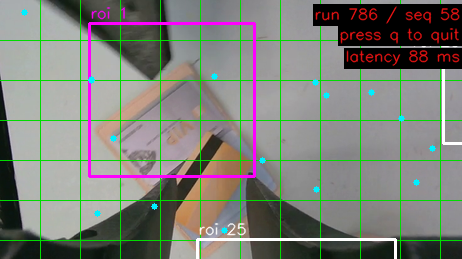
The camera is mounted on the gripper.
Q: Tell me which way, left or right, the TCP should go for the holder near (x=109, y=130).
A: left
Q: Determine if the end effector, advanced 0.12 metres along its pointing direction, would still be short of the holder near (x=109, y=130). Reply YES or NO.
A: NO
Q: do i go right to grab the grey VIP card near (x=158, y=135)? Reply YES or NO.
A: NO
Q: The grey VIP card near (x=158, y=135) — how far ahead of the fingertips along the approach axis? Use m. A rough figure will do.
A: roughly 0.08 metres
